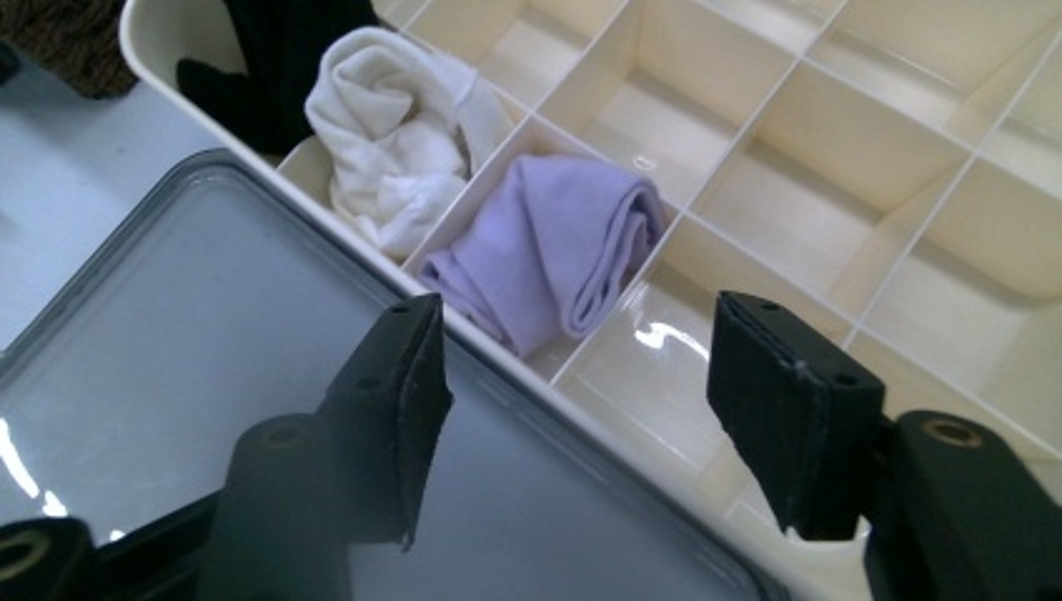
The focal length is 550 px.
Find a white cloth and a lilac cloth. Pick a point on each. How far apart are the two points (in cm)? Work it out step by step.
White cloth: pixel (407, 118), depth ≈ 18.8 cm
Lilac cloth: pixel (564, 229), depth ≈ 15.9 cm
Difference in the image plane ≈ 6.7 cm
Depth difference = 18.8 − 15.9 = 2.9 cm
Total distance = √(difference in the image plane² + depth difference²) = √(6.7² + 2.9²) = 7.3 cm
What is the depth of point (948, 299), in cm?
18.9
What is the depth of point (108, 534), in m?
0.206
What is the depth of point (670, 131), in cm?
21.6
